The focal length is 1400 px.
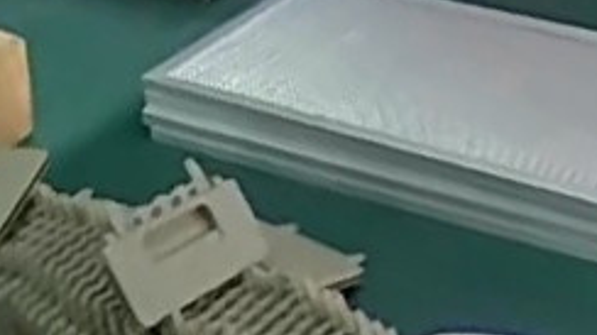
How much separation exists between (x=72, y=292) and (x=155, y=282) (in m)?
0.045

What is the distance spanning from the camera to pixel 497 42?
3.024 ft

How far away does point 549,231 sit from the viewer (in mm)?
741

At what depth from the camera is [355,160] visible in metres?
0.795

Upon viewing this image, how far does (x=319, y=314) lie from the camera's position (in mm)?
623

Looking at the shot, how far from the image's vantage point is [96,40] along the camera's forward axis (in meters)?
1.153

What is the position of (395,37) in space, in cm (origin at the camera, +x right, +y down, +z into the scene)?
(6.3, -8.5, 93.0)

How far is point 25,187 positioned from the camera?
2.308 feet

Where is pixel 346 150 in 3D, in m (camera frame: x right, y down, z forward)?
(0.027, -0.010, 0.798)

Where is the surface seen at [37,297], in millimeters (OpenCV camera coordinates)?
(-119, 59, 636)

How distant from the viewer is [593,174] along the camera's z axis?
2.554 ft

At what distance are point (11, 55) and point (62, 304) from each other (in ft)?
0.850

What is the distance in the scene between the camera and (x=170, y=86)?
85.3 cm

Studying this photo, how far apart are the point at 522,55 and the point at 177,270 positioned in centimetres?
36.8

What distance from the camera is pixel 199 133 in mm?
846

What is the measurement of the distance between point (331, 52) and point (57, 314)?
1.176ft
